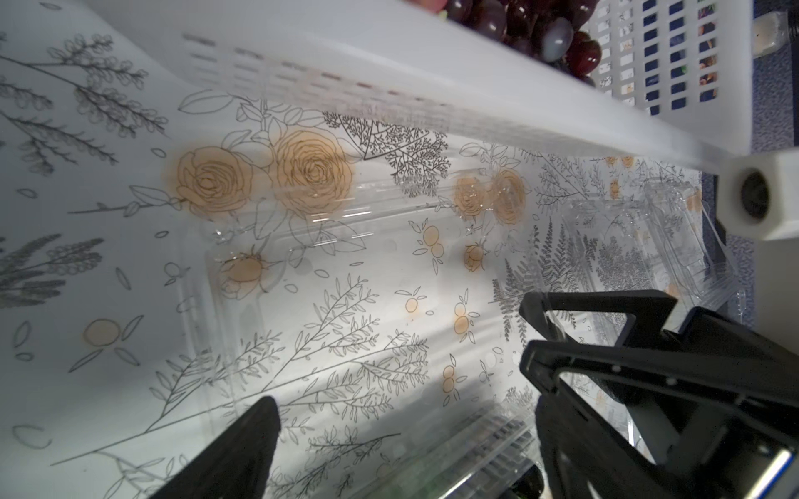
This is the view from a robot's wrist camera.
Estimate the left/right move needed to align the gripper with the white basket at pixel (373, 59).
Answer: 0.5 centimeters to the left
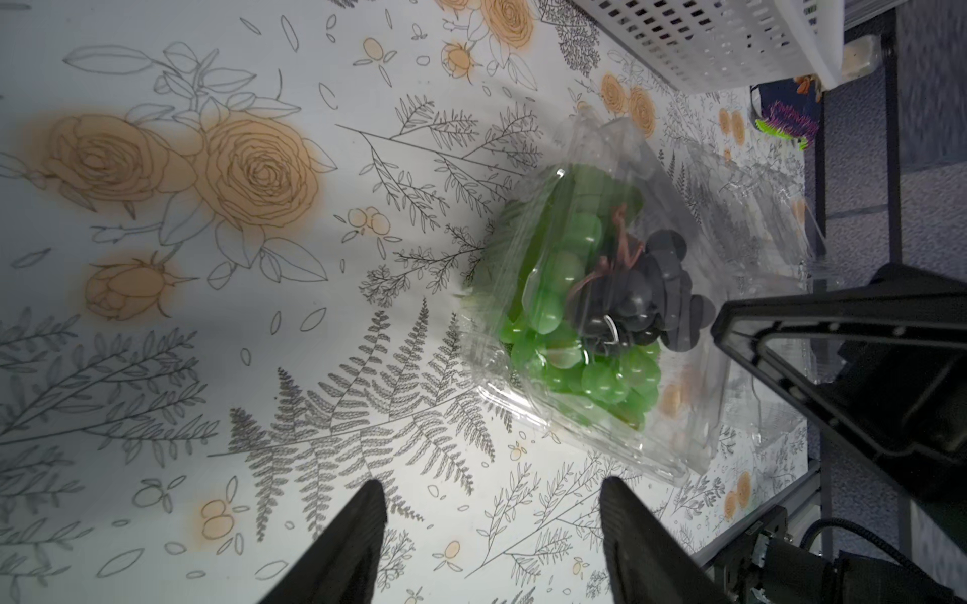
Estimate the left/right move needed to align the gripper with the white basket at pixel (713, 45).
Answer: 16.3 centimeters to the right
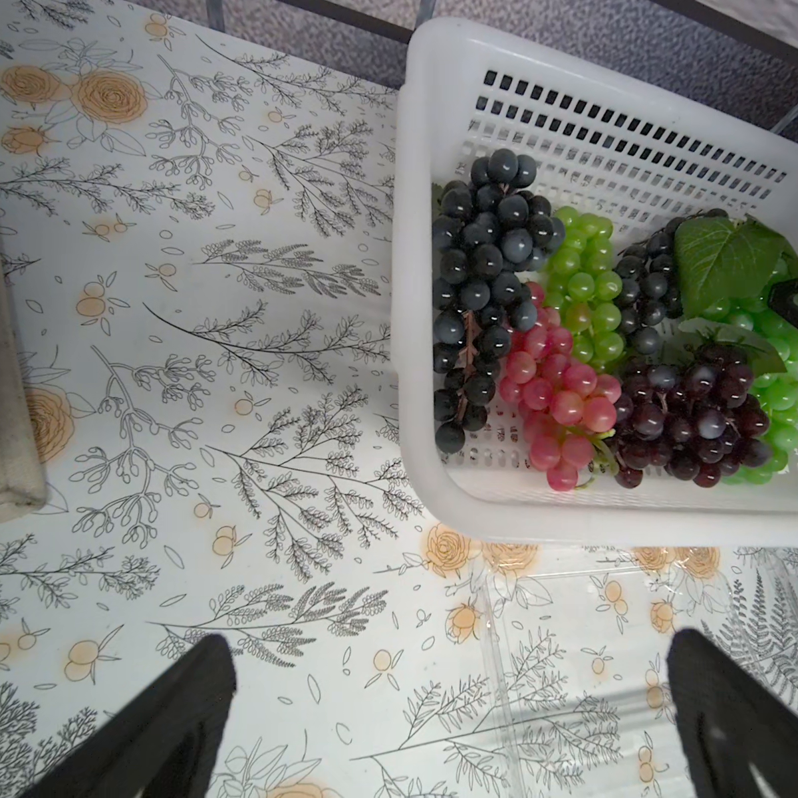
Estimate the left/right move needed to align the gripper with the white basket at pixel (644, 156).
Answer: 14.3 centimeters to the right
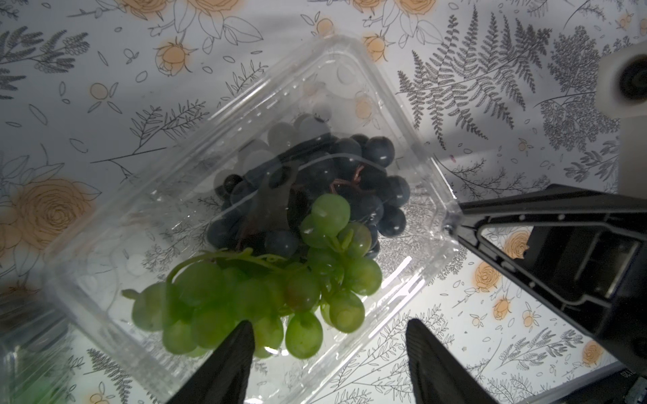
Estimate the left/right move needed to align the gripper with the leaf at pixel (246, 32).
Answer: 5.5 centimeters to the left
